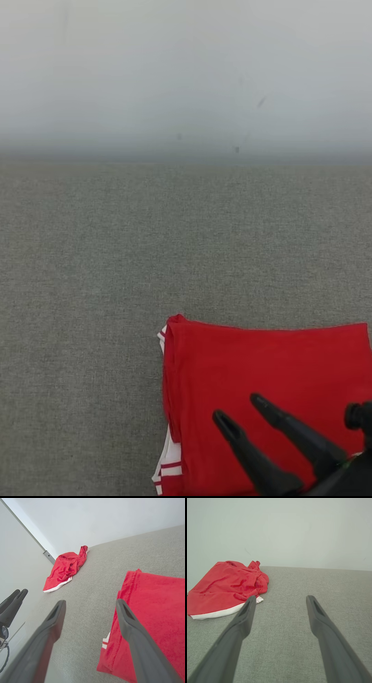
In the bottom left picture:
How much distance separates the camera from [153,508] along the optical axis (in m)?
0.504

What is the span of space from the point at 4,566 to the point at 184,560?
1123 mm

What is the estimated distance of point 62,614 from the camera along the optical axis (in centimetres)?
9.9

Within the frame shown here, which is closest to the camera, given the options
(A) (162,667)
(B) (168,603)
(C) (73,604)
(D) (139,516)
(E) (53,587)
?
(A) (162,667)

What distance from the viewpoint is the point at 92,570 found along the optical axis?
1.379 feet

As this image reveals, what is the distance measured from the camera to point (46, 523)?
0.974m

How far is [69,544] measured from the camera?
0.999 meters

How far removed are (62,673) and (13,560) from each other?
102.6 centimetres

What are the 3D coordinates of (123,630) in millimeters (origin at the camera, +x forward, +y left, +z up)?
(87, -22, -28)

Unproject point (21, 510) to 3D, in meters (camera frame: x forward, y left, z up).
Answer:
(1.007, 0.545, 0.615)

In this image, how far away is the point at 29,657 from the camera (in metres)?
0.060

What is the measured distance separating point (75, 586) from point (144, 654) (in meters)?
0.364

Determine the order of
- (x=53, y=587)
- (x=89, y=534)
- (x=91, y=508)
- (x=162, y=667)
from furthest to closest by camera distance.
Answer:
1. (x=89, y=534)
2. (x=91, y=508)
3. (x=53, y=587)
4. (x=162, y=667)

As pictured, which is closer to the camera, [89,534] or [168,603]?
[168,603]

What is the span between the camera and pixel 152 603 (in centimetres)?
18.2

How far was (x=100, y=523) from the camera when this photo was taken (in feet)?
2.299

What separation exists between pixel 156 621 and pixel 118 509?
59.4 cm

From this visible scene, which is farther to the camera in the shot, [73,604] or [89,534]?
[89,534]

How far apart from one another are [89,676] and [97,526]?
731 millimetres

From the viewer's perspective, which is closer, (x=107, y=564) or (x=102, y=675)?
(x=102, y=675)

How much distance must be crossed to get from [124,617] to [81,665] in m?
0.186

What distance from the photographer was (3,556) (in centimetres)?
96.0

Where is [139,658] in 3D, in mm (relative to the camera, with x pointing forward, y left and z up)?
(64, -25, -36)
